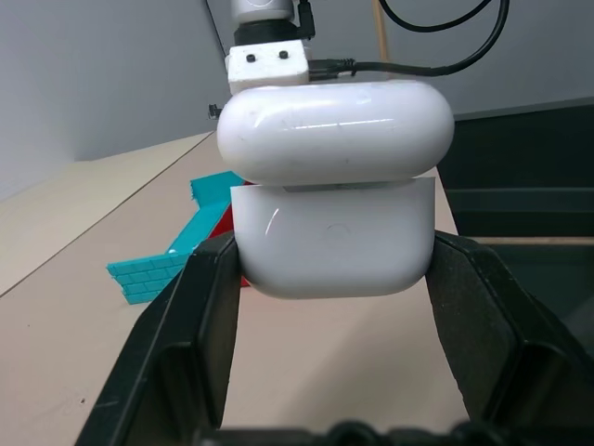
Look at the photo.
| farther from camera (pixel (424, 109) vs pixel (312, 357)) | pixel (312, 357) |
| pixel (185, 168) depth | 529 millimeters |
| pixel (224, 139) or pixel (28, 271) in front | pixel (224, 139) |
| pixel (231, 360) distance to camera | 80 millimeters |
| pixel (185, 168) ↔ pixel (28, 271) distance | 241 millimeters |
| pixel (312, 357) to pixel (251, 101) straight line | 122 millimeters |
